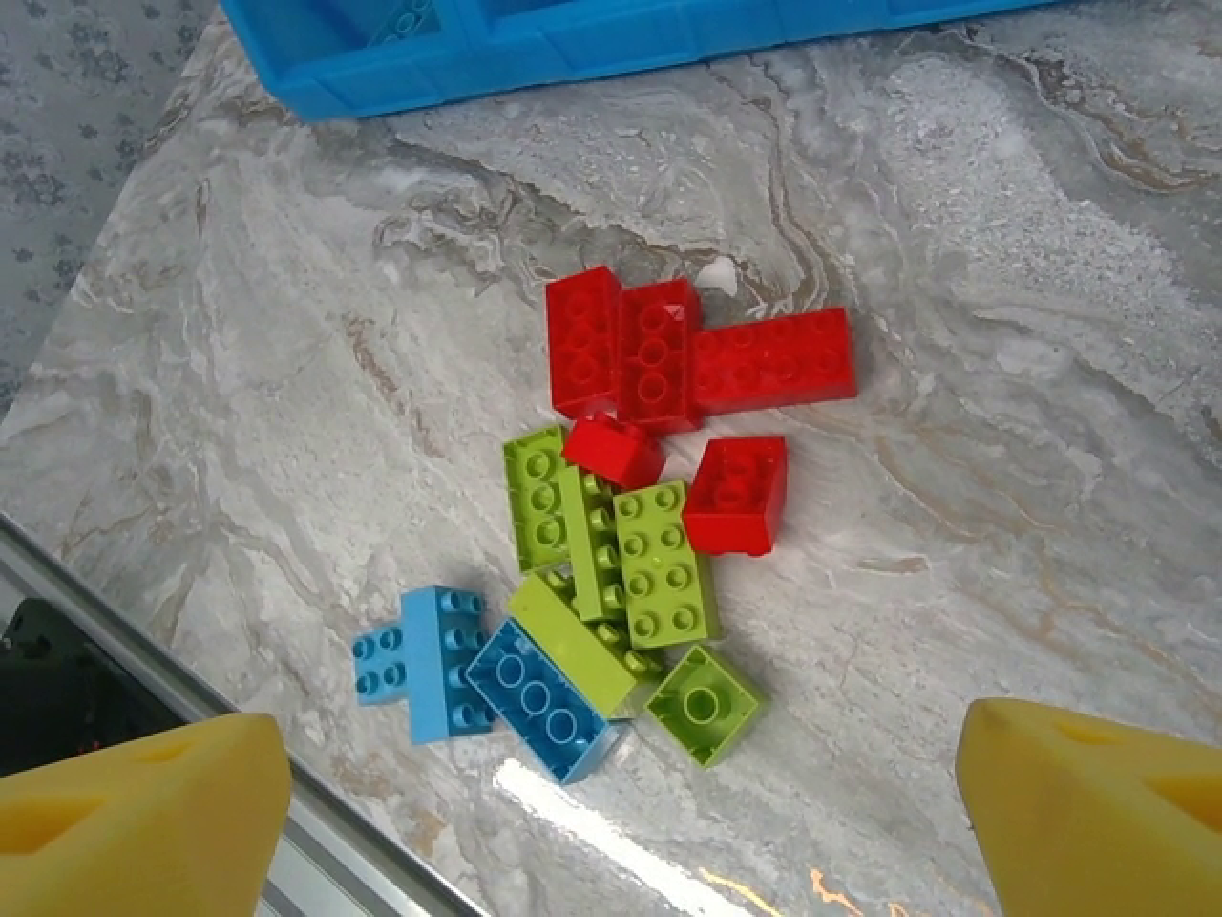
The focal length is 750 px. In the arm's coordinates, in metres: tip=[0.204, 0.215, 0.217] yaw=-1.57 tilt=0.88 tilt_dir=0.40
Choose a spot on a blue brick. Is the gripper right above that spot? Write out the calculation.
Blue brick: at (516, 677)
Where the gripper would land: (862, 727)
Gap right in the picture ≈ -0.135 m
Gap up in the picture ≈ 0.023 m
Picture right, in the arm's axes = (cos(yaw), sin(yaw)) = (cos(-1.57), sin(-1.57)) = (0.001, -1.000)
Picture up, in the arm's axes = (-sin(yaw), cos(yaw)) = (1.000, 0.001)
Move = gap right × picture right + gap up × picture up = -0.135 × (0.001, -1.000) + 0.023 × (1.000, 0.001) = (0.023, 0.135) m
Target = tip + move = (0.204, 0.215) + (0.023, 0.135) = (0.227, 0.350) m
Distance to move = √(0.023² + 0.135²) = 0.137 m
Lined up (within 0.02 m)? 0.137 ≥ 0.02, so no
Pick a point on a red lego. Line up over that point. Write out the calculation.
Red lego: at (736, 501)
Where the gripper would land: (862, 727)
Gap right in the picture ≈ -0.033 m
Gap up in the picture ≈ 0.082 m
Picture right, in the arm's axes = (cos(yaw), sin(yaw)) = (cos(-1.57), sin(-1.57)) = (0.001, -1.000)
Picture up, in the arm's axes = (-sin(yaw), cos(yaw)) = (1.000, 0.001)
Move = gap right × picture right + gap up × picture up = -0.033 × (0.001, -1.000) + 0.082 × (1.000, 0.001) = (0.082, 0.033) m
Target = tip + move = (0.204, 0.215) + (0.082, 0.033) = (0.286, 0.248) m
Distance to move = √(0.082² + 0.033²) = 0.088 m
Lined up to begin with (within 0.02 m)? 0.088 ≥ 0.02, so no
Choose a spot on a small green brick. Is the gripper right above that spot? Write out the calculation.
Small green brick: at (669, 577)
Where the gripper would land: (862, 727)
Gap right in the picture ≈ -0.063 m
Gap up in the picture ≈ 0.057 m
Picture right, in the arm's axes = (cos(yaw), sin(yaw)) = (cos(-1.57), sin(-1.57)) = (0.001, -1.000)
Picture up, in the arm's axes = (-sin(yaw), cos(yaw)) = (1.000, 0.001)
Move = gap right × picture right + gap up × picture up = -0.063 × (0.001, -1.000) + 0.057 × (1.000, 0.001) = (0.057, 0.063) m
Target = tip + move = (0.204, 0.215) + (0.057, 0.063) = (0.261, 0.278) m
Distance to move = √(0.057² + 0.063²) = 0.085 m
Lined up (within 0.02 m)? 0.085 ≥ 0.02, so no
